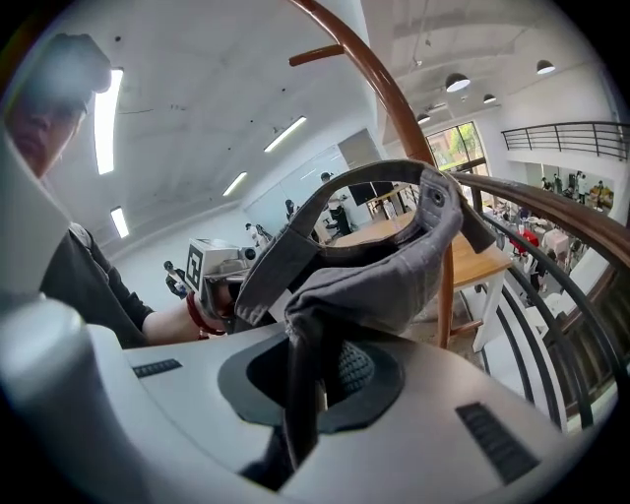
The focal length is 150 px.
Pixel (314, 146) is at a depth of 3.37 m.
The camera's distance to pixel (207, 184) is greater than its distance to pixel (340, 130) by 0.71 m.
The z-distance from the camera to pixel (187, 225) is 3.53 m.
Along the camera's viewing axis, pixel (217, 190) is 4.03 m out.
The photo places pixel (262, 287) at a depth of 0.12 m.
